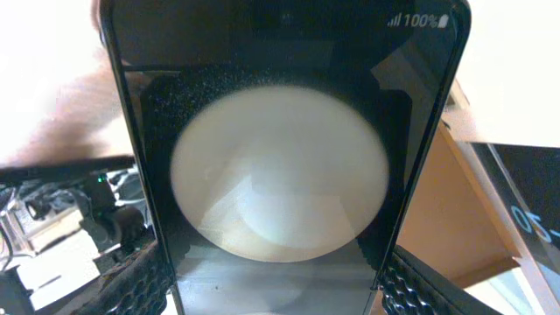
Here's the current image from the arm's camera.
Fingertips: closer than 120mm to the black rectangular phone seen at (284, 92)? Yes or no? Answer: Yes.
